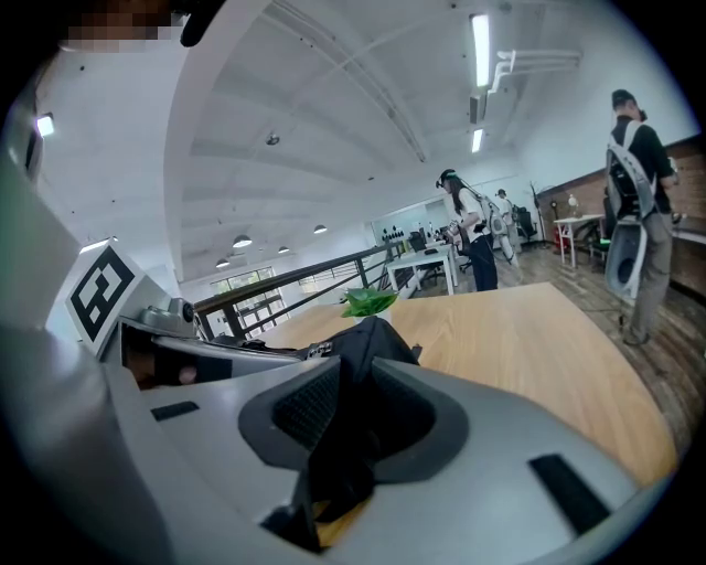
### Roughly how far is point (400, 356) from point (264, 198) in the actual scene?
Approximately 5.63m

### what is distance between point (396, 188) and point (365, 298)
Approximately 6.26m

### does the camera sit more than 0.07m from point (400, 356)
Yes

### If I'm looking through this camera, how far away is point (365, 298)?
Approximately 0.44m

### What distance separates point (396, 188) from the camera?
Approximately 5.50m

### What is the direct line distance between point (225, 148) and point (331, 162)?
Approximately 2.69m

